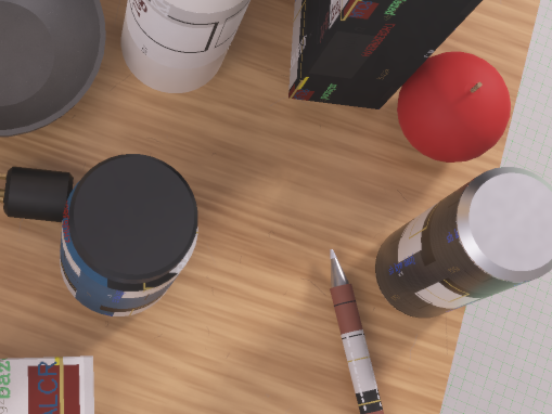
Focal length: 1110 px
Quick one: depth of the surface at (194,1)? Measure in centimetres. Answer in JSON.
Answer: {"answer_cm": 50.3}
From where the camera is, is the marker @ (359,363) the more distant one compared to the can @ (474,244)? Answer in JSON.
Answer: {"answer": true}
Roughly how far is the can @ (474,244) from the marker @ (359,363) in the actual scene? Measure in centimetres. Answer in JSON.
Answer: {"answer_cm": 13.0}
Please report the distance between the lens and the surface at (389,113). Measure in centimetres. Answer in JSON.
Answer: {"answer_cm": 64.9}
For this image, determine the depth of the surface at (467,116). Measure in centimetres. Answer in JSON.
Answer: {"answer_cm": 59.8}
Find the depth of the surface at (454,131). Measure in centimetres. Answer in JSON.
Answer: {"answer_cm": 60.0}
